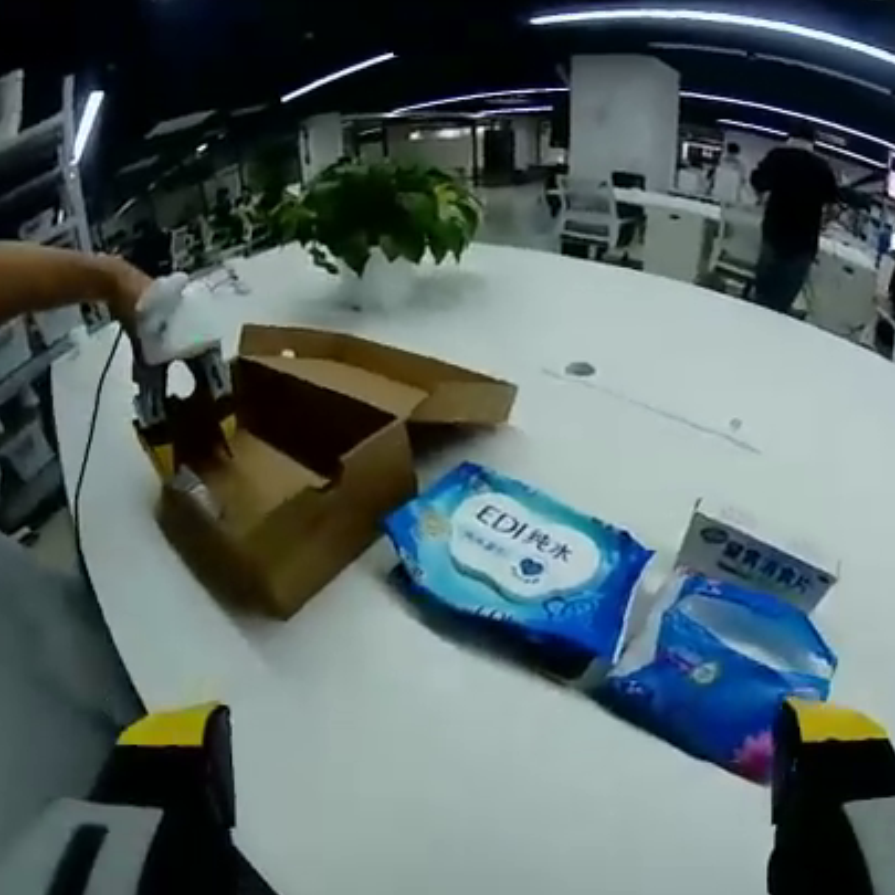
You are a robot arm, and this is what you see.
**Question:** I'd like the real length of the blue wipes pack at (513, 553), please. Use inches. Format: JSON
**Answer:** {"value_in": 6.8}

**Question:** Which of the two, the blue wipes pack at (513, 553) or the potted plant at (374, 217), is further from the camera? Format: JSON
**Answer:** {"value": "potted plant"}

**Question:** Guess how far the small white carton at (759, 553) is from the lens. Use inches. Format: JSON
**Answer:** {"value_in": 11.2}

**Question:** Straight-line distance, the small white carton at (759, 553) to the white round table at (787, 383)? Use inches. Format: JSON
**Answer:** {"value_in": 17.4}

**Question:** Quick one: depth of the white round table at (787, 383)? Use inches. Format: JSON
**Answer:** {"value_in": 22.8}

**Question:** How far from the camera would you say the torn-open blue pack at (732, 670) is? Use inches. Format: JSON
**Answer:** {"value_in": 8.6}

